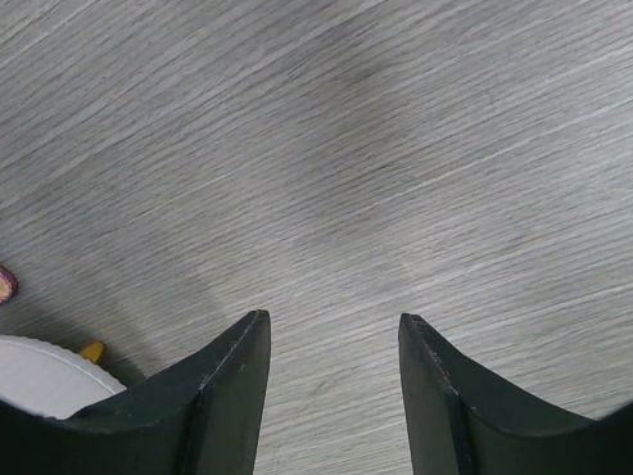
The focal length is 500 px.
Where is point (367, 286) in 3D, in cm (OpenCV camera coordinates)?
(2.2, 2.1, 21.1)

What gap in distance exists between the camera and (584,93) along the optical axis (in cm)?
16.8

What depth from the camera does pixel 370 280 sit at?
0.210 meters

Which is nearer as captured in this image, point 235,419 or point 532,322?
point 235,419

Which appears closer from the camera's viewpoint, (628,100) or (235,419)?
(235,419)

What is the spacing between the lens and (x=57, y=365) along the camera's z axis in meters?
0.215

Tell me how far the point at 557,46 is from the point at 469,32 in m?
0.030

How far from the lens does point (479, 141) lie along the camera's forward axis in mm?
181

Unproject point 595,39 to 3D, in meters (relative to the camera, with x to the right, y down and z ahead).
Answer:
(0.091, -0.065, 0.162)

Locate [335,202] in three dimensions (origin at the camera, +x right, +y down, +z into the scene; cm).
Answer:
(0.8, -1.4, 20.1)

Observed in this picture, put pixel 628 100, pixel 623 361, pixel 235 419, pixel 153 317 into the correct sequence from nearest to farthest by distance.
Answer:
pixel 235 419
pixel 628 100
pixel 623 361
pixel 153 317

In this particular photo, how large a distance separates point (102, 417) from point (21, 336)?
20.2cm

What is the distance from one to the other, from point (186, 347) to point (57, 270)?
7.1 cm

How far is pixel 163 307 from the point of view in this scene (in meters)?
0.237

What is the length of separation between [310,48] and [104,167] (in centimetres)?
10.1

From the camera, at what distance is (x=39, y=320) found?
0.838 feet

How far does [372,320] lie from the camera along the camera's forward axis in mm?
217

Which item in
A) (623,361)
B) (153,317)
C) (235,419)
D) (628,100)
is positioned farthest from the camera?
(153,317)

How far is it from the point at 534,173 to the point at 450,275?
51 millimetres

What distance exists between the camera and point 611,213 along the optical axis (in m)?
0.180

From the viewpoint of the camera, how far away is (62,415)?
191 mm

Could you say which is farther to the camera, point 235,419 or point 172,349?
point 172,349

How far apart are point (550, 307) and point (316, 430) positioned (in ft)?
0.413
